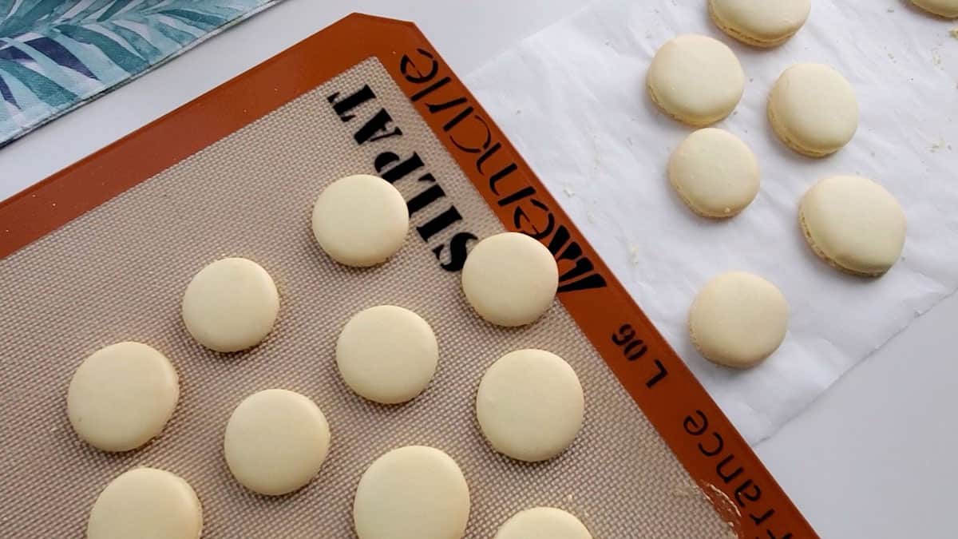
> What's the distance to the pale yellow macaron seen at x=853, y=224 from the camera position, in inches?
Maybe 18.2 inches.
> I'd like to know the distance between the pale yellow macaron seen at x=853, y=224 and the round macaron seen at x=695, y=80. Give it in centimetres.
I'd say 8.3 centimetres.
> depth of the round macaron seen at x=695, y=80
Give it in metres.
The round macaron seen at x=695, y=80 sits about 0.479 metres away.
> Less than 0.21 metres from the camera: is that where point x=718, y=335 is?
no
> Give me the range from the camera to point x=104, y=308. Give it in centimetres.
Its depth is about 44.7 centimetres.
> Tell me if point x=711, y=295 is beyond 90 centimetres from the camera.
no
